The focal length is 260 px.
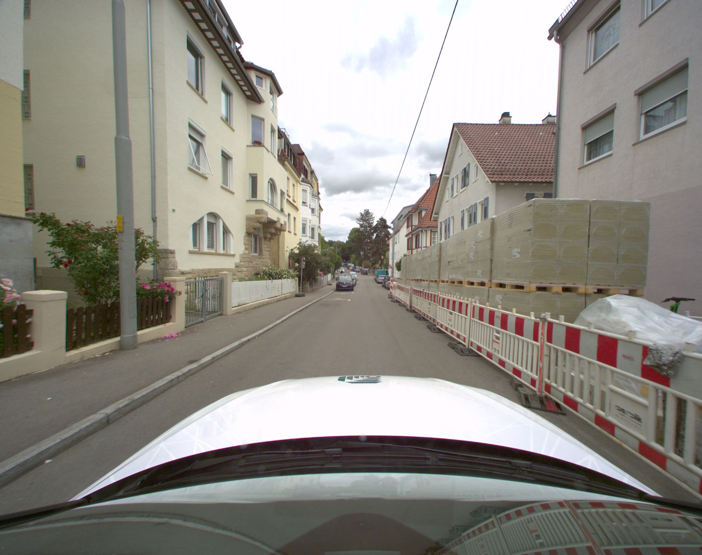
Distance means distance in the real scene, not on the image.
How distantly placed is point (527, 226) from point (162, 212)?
10365 mm

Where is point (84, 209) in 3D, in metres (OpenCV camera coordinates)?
(-9.33, -2.26, 9.02)

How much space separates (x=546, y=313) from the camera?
153 inches

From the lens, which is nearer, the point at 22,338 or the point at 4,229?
the point at 22,338

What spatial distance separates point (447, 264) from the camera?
801 cm

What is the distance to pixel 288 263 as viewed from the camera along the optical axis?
24.0 meters

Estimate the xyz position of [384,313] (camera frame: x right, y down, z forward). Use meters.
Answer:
(1.23, 1.55, 11.11)

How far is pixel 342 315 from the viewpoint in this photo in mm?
10401

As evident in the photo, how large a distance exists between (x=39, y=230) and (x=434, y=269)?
1013cm

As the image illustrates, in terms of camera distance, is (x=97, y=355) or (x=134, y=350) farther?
(x=134, y=350)

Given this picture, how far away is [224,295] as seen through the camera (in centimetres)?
883

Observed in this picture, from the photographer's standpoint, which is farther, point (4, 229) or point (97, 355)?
point (4, 229)

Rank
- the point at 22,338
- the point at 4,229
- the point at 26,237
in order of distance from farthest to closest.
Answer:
the point at 26,237 → the point at 4,229 → the point at 22,338

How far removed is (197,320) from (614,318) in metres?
8.85

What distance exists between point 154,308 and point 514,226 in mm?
7618

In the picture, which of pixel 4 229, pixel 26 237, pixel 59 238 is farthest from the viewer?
pixel 59 238

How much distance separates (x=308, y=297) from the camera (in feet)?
58.8

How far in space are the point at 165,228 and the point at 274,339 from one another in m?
6.04

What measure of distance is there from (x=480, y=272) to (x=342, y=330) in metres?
3.95

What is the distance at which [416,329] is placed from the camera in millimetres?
7602

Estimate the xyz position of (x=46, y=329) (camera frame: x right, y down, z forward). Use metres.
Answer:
(-4.53, 0.78, 3.85)

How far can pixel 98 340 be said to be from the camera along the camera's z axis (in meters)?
4.75

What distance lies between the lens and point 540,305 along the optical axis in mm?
3895
